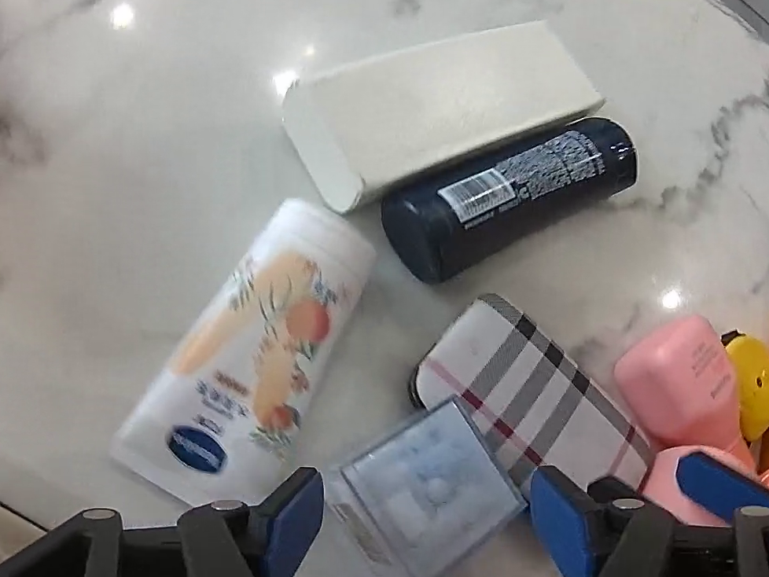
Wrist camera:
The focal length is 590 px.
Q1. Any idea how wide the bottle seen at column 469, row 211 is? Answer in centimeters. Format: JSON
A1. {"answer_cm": 3.9}

